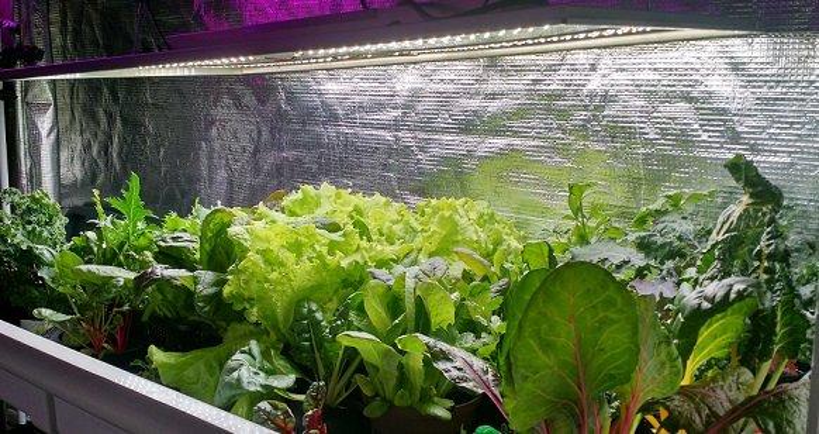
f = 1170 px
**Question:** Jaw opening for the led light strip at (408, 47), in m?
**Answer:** 0.019 m.

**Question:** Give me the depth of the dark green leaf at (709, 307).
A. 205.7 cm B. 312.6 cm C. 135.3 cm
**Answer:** C

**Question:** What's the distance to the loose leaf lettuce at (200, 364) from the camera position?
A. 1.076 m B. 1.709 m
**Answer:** B

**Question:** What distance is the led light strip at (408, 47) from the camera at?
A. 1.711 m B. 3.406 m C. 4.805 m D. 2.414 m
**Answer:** A

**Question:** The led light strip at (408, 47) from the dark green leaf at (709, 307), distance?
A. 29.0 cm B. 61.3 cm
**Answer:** B

